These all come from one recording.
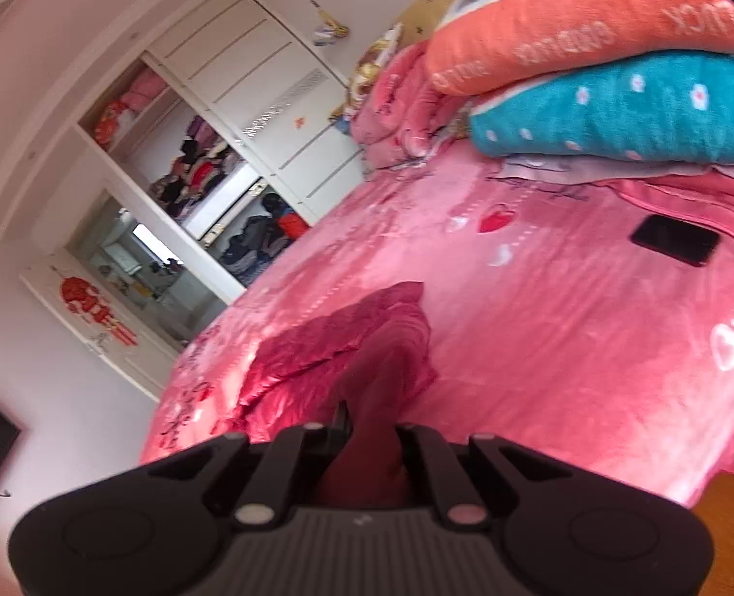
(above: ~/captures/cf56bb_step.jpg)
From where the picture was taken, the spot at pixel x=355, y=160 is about 8.2 feet away.
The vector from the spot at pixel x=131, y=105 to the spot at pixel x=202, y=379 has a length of 7.2 feet.
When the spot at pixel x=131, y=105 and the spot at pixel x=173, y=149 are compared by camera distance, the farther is the spot at pixel x=173, y=149.
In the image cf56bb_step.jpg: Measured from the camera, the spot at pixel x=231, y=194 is 7.8 feet away.
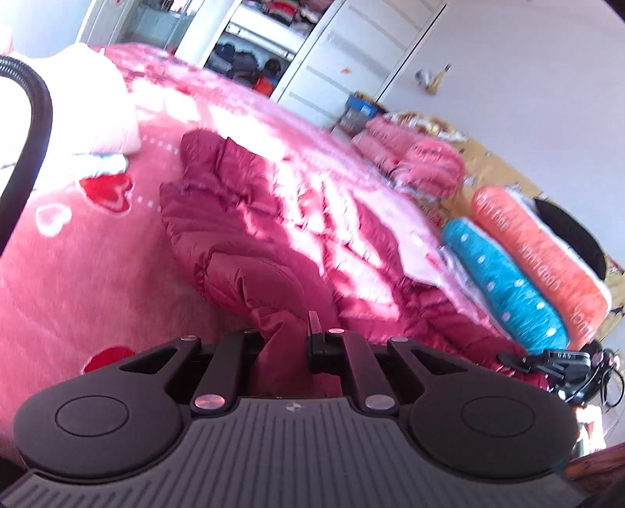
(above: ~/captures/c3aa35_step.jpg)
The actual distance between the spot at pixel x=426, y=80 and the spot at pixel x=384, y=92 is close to 1.8 feet.
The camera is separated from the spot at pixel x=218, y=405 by 0.2 feet.
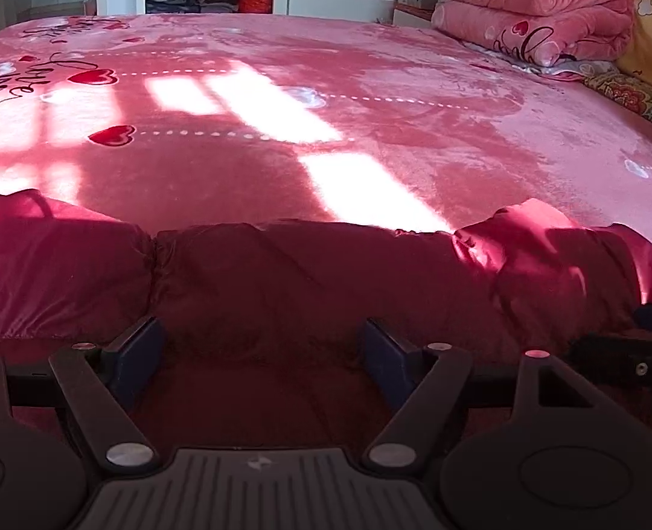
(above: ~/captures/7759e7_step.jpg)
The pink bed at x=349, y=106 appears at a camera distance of 2.0 feet.
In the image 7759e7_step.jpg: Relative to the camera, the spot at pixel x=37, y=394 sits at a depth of 0.3 feet.
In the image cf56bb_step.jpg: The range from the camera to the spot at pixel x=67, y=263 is 7.6 feet.
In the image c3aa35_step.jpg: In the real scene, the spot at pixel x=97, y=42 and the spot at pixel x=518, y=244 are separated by 10.2 feet, point to point.
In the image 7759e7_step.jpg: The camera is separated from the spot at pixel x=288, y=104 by 1.9 feet.
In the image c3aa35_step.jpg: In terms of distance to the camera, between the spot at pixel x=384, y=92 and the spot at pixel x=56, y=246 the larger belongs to the spot at pixel x=384, y=92.
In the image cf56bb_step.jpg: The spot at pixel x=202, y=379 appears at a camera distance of 3.6 feet.
